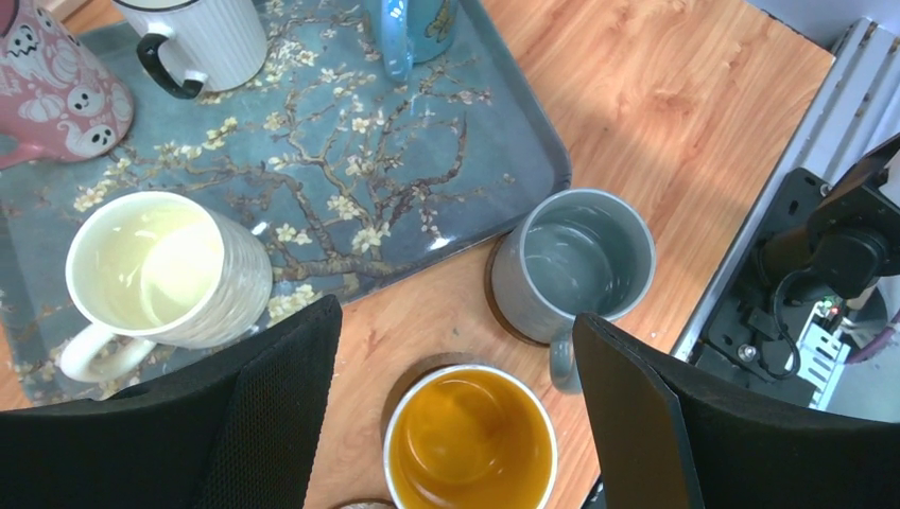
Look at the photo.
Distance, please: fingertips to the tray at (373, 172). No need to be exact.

266 millimeters

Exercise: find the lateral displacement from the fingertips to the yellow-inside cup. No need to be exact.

9 millimeters to the right

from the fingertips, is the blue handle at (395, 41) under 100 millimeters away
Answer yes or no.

no

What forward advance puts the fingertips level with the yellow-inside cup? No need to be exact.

33 millimeters

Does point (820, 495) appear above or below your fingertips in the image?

below

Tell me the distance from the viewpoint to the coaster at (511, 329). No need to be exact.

368 millimeters

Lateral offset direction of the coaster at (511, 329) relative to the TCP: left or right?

right

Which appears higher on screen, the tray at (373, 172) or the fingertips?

the tray at (373, 172)

